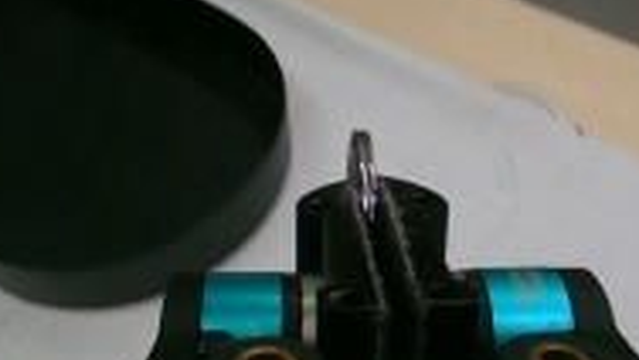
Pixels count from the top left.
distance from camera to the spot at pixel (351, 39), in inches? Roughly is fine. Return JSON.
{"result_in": 14}

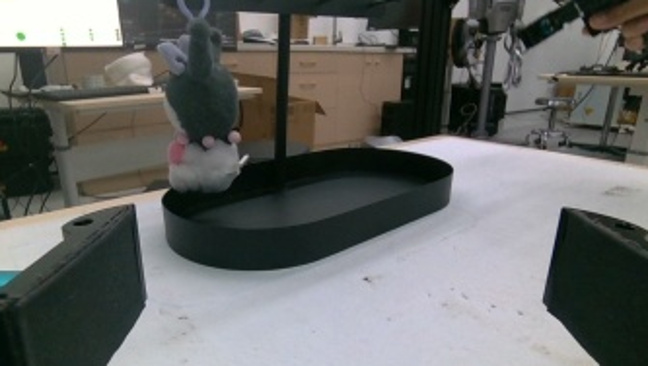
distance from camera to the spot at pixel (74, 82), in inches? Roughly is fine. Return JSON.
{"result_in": 70}

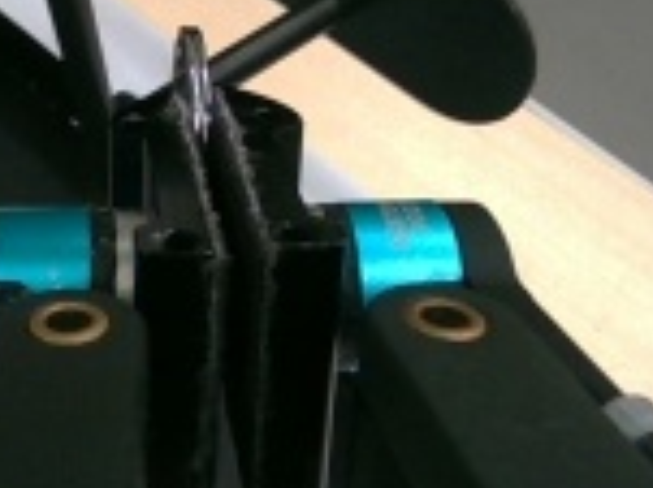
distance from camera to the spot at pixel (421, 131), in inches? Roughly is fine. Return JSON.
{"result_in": 15}

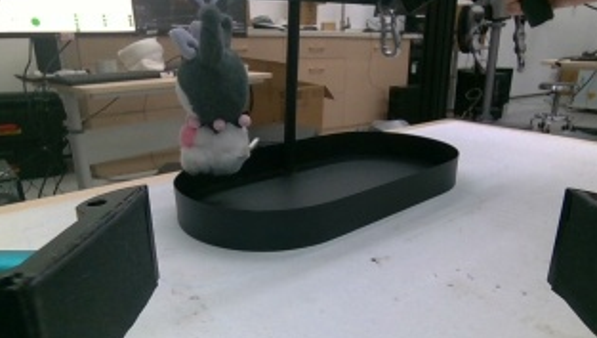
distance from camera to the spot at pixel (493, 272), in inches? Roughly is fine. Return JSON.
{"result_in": 10}

